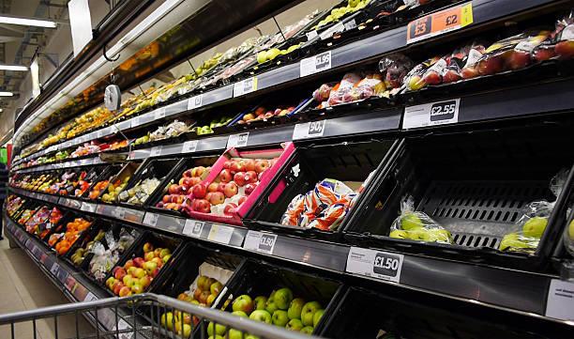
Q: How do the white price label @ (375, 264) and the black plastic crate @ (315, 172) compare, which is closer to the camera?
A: The white price label
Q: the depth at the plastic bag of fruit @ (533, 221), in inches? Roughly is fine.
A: 57 in
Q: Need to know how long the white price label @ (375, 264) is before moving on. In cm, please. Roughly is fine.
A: 12 cm
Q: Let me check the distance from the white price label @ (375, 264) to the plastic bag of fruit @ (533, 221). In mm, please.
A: 352 mm
